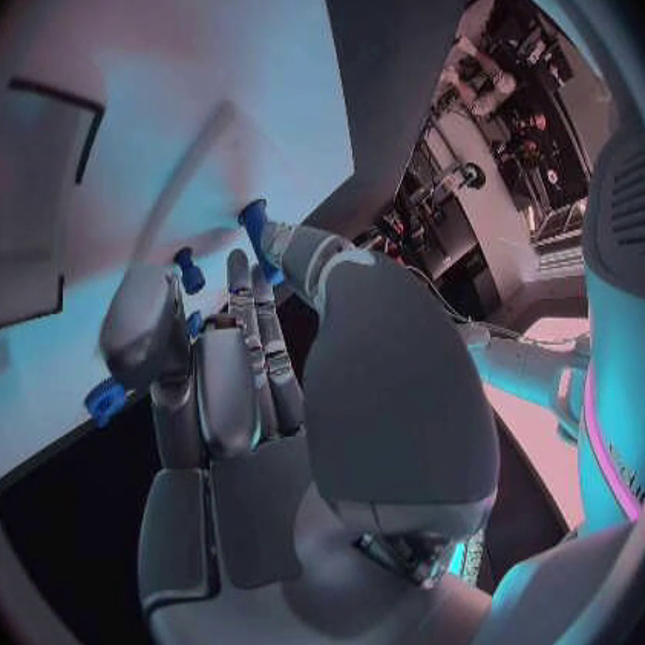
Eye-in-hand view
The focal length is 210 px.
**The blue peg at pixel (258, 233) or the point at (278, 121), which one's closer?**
point at (278, 121)

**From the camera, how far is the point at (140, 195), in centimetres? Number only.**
5.6

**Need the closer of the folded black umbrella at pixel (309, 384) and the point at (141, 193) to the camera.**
Can't see any folded black umbrella.

